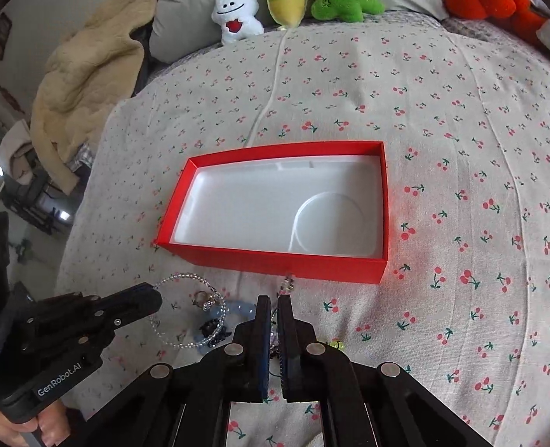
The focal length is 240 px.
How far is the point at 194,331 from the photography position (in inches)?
7.71

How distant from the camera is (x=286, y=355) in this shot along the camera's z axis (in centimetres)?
7.4

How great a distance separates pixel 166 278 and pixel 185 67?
0.43 metres

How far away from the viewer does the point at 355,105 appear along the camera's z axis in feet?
0.81

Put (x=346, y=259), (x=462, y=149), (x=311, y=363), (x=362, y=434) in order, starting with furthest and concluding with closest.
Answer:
(x=462, y=149), (x=346, y=259), (x=311, y=363), (x=362, y=434)

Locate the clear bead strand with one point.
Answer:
[223,311]

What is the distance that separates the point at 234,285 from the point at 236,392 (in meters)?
0.15

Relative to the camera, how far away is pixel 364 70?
0.25 meters

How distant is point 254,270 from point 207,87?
34.4 cm

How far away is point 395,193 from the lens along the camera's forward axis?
19.2 centimetres

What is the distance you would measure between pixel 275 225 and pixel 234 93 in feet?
0.90

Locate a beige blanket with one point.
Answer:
[82, 69]

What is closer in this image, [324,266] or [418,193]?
[324,266]

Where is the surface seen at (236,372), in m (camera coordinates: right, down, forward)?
(-0.013, 0.049, 0.068)

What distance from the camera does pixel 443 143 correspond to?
0.19 metres

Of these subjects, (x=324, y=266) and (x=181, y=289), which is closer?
(x=324, y=266)

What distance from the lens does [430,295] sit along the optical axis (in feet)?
0.47

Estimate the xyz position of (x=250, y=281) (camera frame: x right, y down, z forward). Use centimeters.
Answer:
(-2.2, 5.1, 20.3)

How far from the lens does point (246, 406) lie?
0.15m
